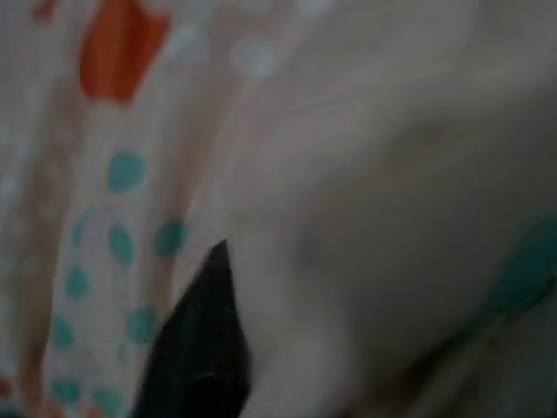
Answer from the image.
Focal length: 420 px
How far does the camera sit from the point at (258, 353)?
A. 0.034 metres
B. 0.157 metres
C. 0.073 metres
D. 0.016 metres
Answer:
C.
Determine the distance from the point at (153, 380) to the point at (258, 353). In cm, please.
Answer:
1.8 centimetres
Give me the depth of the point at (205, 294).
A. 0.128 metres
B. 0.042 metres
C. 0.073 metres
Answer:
C.
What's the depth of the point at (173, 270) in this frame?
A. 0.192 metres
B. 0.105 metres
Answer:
B.
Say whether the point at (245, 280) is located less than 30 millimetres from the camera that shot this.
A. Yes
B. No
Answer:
B.
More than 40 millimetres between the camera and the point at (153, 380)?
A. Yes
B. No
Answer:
A.
